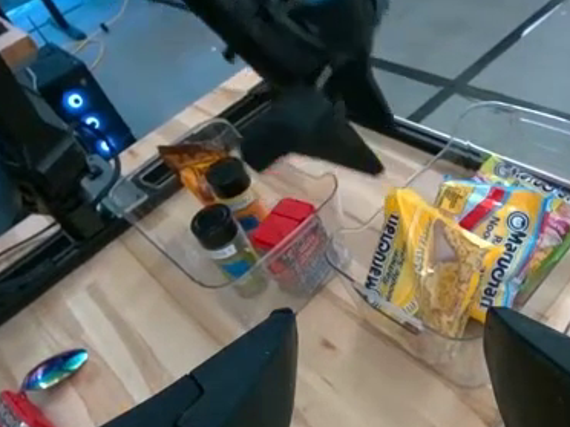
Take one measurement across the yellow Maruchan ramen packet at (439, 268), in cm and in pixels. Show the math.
Physical span ~ 10.0 cm
Endpoints: (380, 237), (478, 288)
Span in pixels = sqrt((478 - 380)**2 + (288 - 237)**2) = 110 px
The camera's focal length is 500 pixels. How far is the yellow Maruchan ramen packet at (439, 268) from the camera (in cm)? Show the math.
Depth = focal length * physical span / span in pixels = 500 * 10.0 / 110 = 45.5 cm
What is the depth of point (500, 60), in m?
2.317
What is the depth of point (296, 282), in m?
0.508
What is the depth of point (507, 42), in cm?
240.2
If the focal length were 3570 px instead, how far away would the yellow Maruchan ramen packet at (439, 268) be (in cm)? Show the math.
Depth = focal length * physical span / span in pixels = 3570 * 10.0 / 110 = 324.5 cm
